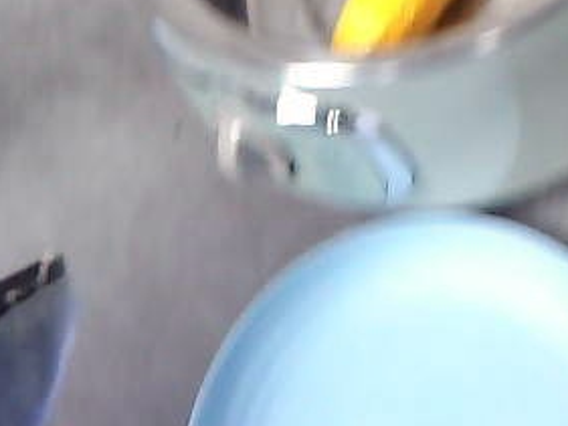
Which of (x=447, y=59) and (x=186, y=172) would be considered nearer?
(x=447, y=59)

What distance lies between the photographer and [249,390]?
40.9cm

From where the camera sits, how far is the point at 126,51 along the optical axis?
522mm

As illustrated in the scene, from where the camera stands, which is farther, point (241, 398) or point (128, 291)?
point (128, 291)

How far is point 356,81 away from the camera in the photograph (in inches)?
12.07

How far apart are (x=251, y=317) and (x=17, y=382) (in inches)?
11.49

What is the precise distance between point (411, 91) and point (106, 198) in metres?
0.228

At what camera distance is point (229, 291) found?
17.42 inches

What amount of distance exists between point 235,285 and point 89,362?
0.078 metres

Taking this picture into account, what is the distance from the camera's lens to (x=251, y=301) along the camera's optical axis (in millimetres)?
436

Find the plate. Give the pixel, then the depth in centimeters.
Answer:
(437,412), 38.0 centimeters

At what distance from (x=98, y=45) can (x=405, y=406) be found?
0.912ft

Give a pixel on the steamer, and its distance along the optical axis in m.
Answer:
[528, 110], 0.323 m

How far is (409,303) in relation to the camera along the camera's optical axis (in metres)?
0.401

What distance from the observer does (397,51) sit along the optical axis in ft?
0.982

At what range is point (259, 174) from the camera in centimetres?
37.3

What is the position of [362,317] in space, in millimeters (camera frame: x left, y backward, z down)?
(-35, -406, 46)

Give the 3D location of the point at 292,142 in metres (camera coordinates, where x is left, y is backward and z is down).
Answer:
(-0.003, -0.348, -0.027)

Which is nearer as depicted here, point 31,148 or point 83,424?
point 83,424
